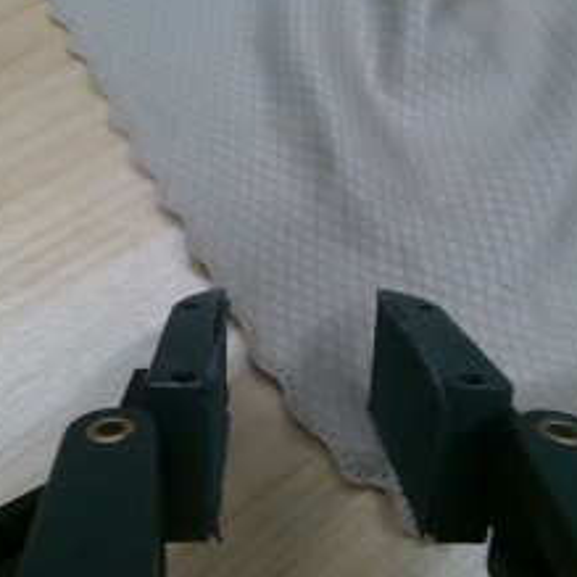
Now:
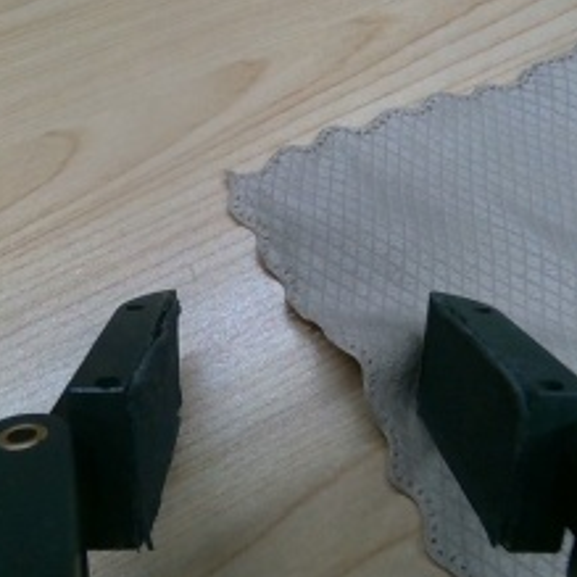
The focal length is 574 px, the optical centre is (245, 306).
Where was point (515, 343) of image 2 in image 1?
on the gripper
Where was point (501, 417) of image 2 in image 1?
on the gripper
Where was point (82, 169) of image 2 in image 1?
out of view
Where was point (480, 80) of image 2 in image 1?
out of view
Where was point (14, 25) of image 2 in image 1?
out of view
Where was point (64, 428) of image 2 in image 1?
on the gripper
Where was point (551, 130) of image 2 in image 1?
out of view
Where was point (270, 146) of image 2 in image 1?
out of view
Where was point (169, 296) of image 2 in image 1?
on the gripper
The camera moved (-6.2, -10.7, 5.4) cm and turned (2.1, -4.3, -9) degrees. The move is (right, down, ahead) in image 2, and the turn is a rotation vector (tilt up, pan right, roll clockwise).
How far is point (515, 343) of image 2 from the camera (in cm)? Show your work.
Same point in image 1: it moves with the camera, so can't triangulate
Depth by eye ≈ 7.8 cm
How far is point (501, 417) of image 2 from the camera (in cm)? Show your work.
Same point in image 1: it moves with the camera, so can't triangulate
Depth by eye ≈ 7.1 cm
